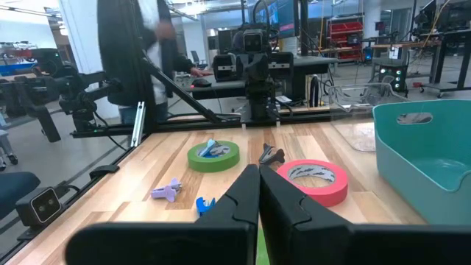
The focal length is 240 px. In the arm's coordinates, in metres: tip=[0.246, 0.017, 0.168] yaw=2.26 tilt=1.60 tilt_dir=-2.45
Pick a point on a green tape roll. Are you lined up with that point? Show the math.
Green tape roll: at (218, 164)
Spot straight below the gripper: below the picture
Gap right in the picture ≈ -0.065 m
Gap up in the picture ≈ 0.358 m
Picture right, in the arm's axes = (cos(yaw), sin(yaw)) = (cos(2.26), sin(2.26)) = (-0.636, 0.772)
Picture up, in the arm's axes = (-sin(yaw), cos(yaw)) = (-0.772, -0.636)
Move = gap right · picture right + gap up · picture up = -0.065 · (-0.636, 0.772) + 0.358 · (-0.772, -0.636) = (-0.235, -0.278) m
Goal = tip + move = (0.246, 0.017) + (-0.235, -0.278) = (0.011, -0.261) m
Distance to move = √((-0.235)² + (-0.278)²) = 0.364 m
Lined up (within 0.02 m)? 0.364 ≥ 0.02, so no
